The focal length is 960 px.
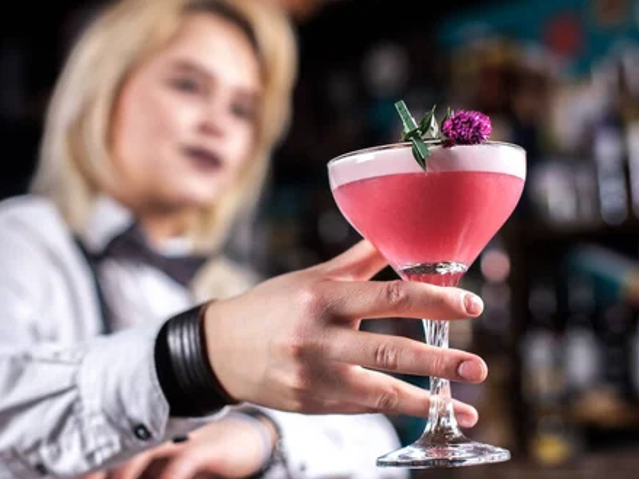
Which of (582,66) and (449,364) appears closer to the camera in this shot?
(449,364)

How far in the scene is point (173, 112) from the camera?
6.14 ft

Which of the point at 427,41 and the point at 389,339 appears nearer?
the point at 389,339

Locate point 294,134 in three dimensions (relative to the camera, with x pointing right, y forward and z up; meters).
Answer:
(-0.11, 4.46, 0.48)

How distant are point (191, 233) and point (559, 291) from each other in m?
1.83

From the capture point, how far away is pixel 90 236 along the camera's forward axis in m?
1.88

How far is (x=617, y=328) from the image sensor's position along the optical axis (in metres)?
3.42

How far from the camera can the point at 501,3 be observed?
401 centimetres

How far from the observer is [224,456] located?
4.28ft

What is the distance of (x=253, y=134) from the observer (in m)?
2.21

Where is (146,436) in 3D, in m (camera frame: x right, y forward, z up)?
(-0.19, 1.07, -0.22)

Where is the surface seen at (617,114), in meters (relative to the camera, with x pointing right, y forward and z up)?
(1.03, 3.36, 0.43)

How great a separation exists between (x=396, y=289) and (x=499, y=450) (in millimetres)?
209

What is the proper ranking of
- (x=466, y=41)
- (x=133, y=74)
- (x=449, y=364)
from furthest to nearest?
1. (x=466, y=41)
2. (x=133, y=74)
3. (x=449, y=364)

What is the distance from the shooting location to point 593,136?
3.44 meters

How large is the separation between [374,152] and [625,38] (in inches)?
118

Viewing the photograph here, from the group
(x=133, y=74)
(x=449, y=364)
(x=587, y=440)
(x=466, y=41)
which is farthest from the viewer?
(x=466, y=41)

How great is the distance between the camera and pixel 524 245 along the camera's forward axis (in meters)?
3.45

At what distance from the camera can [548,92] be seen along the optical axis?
12.6ft

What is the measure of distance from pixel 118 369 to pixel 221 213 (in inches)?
50.7

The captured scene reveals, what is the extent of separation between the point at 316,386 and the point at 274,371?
39mm

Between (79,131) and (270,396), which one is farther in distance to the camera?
(79,131)

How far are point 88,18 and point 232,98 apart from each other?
3544 mm
